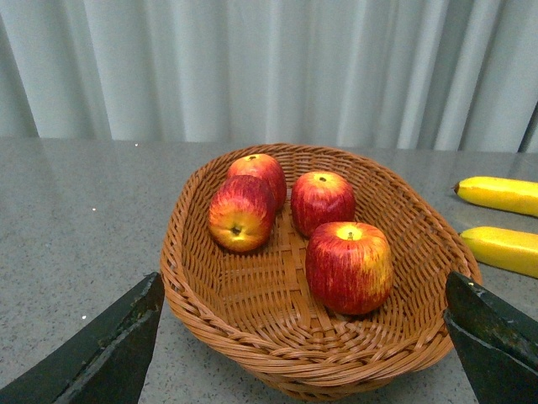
Swinging the camera right or left: which one points it more at the banana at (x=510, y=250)?
Right.
If this photo were printed and then turned round through a half circle, which side would the banana be on, left or right?
Left.
When the yellow-streaked apple at (x=241, y=205) is pulled away from the red apple at (x=348, y=264), which side of the yellow-streaked apple at (x=241, y=205) goes first, right or left?
Left.
